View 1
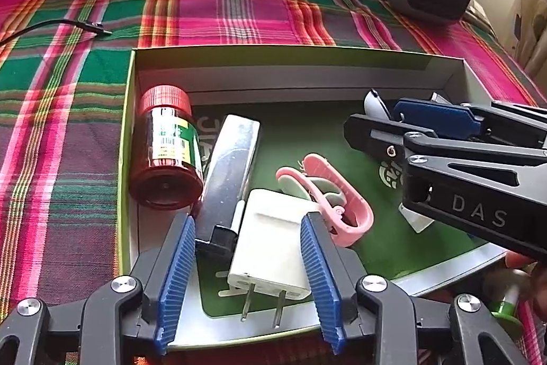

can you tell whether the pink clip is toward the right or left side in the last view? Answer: right
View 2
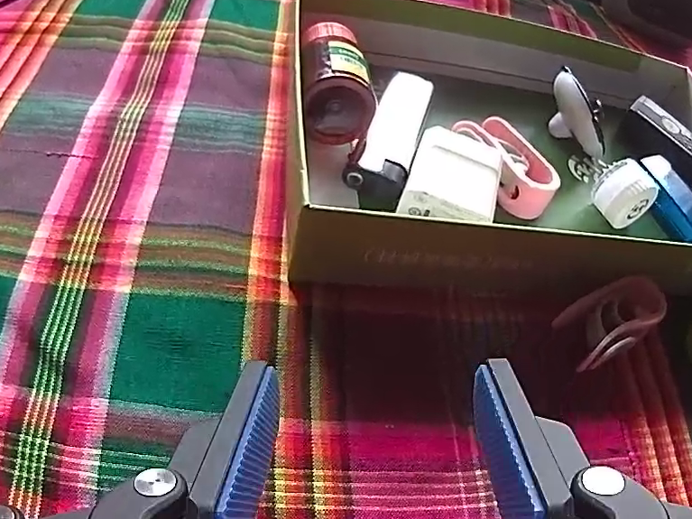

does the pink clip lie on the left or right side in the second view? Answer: right
